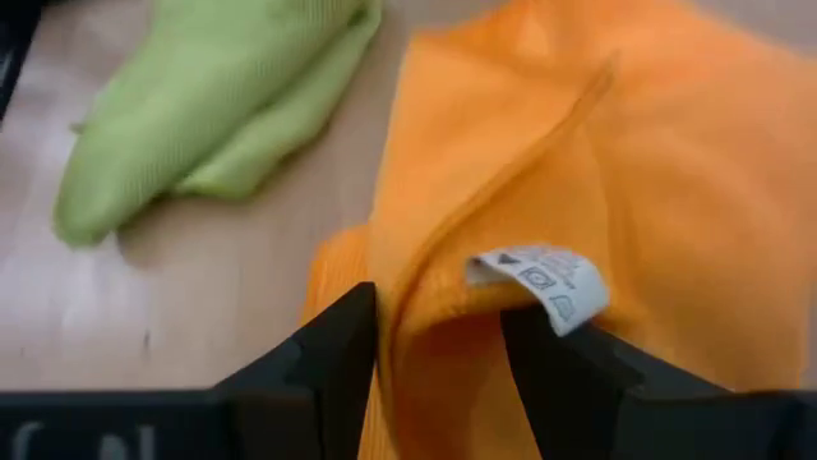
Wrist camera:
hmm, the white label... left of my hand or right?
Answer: right
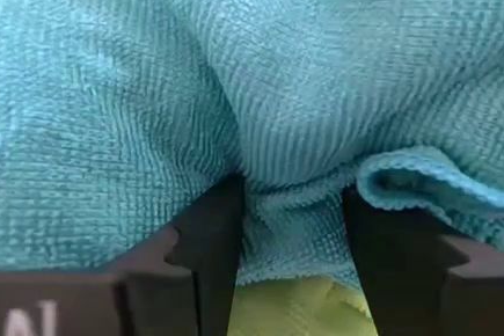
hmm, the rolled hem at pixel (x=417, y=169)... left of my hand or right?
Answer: right
